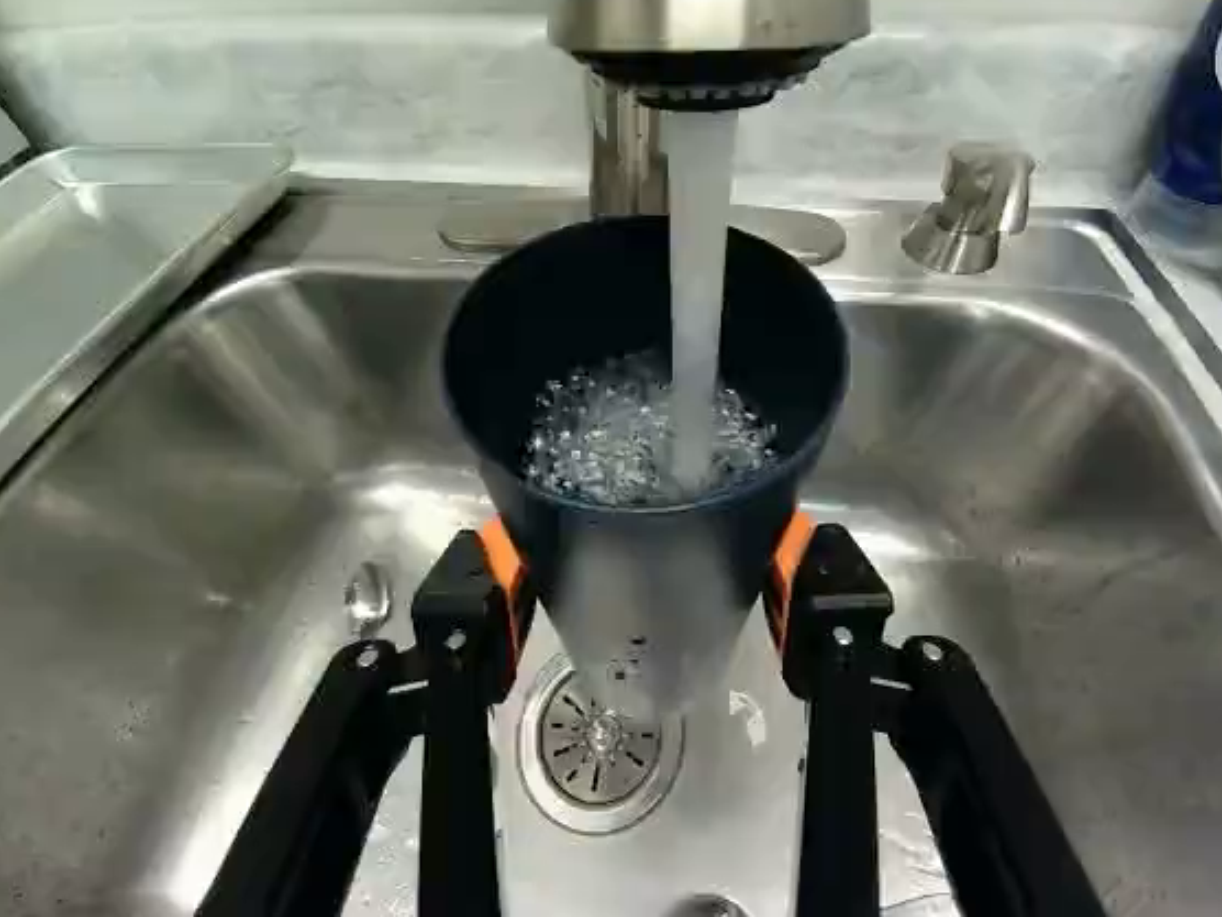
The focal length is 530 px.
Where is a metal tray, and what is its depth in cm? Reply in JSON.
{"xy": [49, 269], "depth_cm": 35.1}
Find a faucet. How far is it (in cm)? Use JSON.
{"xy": [983, 207], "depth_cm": 28.3}
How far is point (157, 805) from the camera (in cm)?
30.3
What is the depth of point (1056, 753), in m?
0.281
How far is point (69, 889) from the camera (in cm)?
25.6
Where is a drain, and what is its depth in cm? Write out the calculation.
Position in the image: (596, 764)
Endpoints: (522, 720), (664, 795)
Span in pixels = √((664 - 522)² + (795 - 720)²) = 161 px
Actual span ≈ 10.5 cm
Distance from the camera = focal length · actual span / span in pixels = 530 · 10.5 / 161 = 34.6 cm
